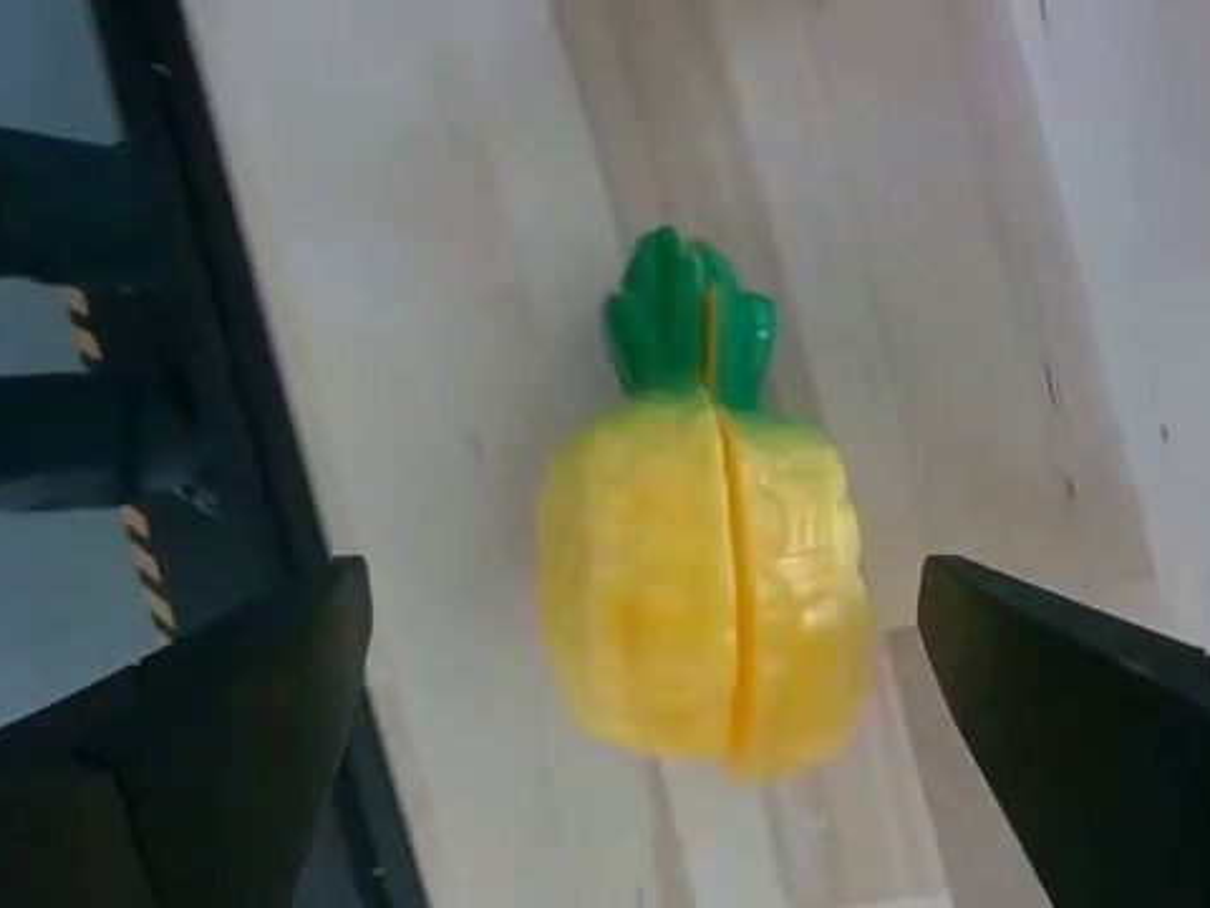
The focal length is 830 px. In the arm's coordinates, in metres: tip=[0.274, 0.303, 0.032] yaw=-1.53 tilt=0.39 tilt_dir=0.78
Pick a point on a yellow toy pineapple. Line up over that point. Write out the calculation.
Yellow toy pineapple: at (702, 599)
Going straight down, the gripper lands at: (676, 582)
Offset right in the picture: about 0.004 m
Offset up in the picture: about -0.002 m
Picture right, in the arm's axes = (cos(yaw), sin(yaw)) = (cos(-1.53), sin(-1.53)) = (0.041, -0.999)
Picture up, in the arm's axes = (-sin(yaw), cos(yaw)) = (0.999, 0.041)
Move = offset right * picture right + offset up * picture up = 0.004 * (0.041, -0.999) + (-0.002) * (0.999, 0.041) = (-0.002, -0.004) m
Goal = tip + move = (0.274, 0.303) + (-0.002, -0.004) = (0.272, 0.299) m
Length of the move = sqrt((-0.002)^2 + (-0.004)^2) = 0.004 m
Already lined up (within 0.02 m)? 0.004 < 0.02, so yes
